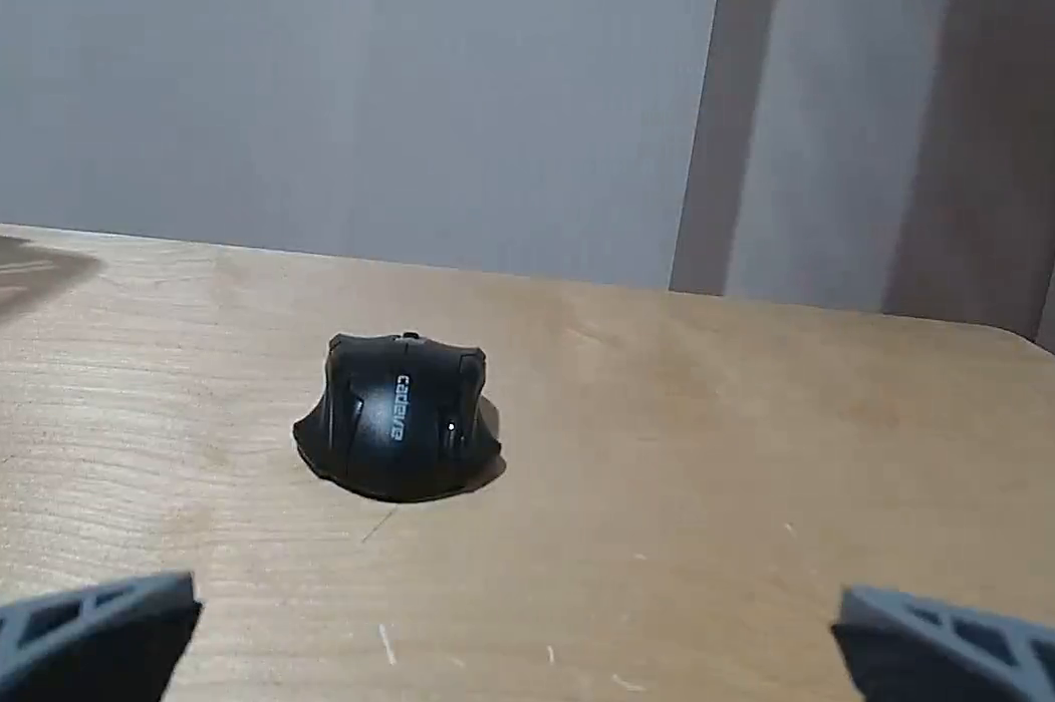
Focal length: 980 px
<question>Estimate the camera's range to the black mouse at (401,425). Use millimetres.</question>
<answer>327 millimetres.</answer>
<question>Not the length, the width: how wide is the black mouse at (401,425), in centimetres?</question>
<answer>6.9 centimetres.</answer>
